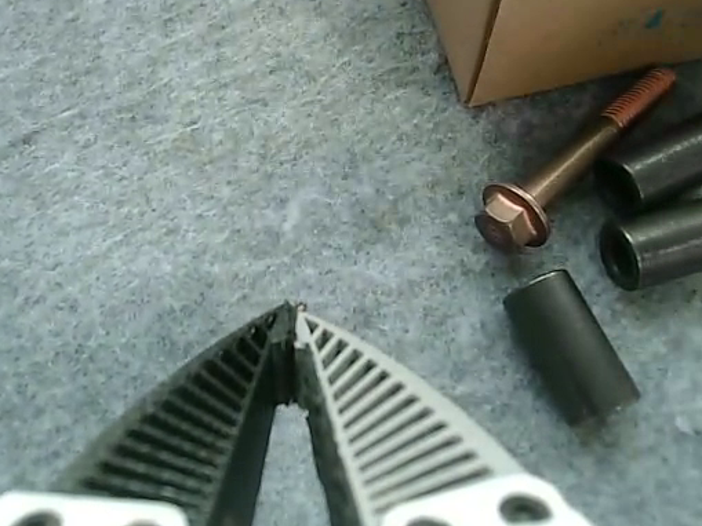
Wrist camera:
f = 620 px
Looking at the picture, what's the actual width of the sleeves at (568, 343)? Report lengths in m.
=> 0.018 metres
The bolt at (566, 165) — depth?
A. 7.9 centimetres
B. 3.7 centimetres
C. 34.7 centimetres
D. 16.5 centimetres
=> D
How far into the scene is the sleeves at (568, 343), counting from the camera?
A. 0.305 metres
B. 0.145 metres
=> B
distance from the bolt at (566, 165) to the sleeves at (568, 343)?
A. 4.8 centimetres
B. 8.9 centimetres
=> A
